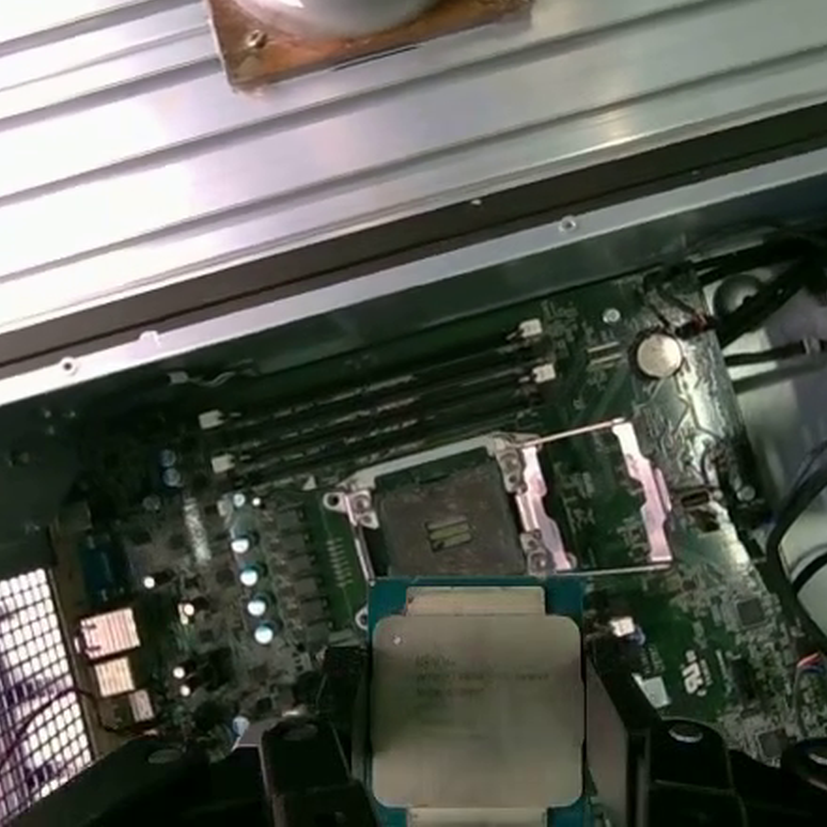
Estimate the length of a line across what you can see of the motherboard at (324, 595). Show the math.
Real size ~ 30.1 cm
Opposite edges: (88, 645), (765, 505)
Apparent size = sqrt((765 - 88)**2 + (645 - 505)**2) = 691 px
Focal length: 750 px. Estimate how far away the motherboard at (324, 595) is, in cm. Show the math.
Distance = focal length * real size / apparent size = 750 * 30.1 / 691 = 32.7 cm
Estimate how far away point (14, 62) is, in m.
0.378
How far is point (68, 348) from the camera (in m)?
0.196
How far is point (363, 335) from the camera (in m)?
0.326
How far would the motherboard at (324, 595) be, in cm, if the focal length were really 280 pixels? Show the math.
Distance = focal length * real size / apparent size = 280 * 30.1 / 691 = 12.2 cm
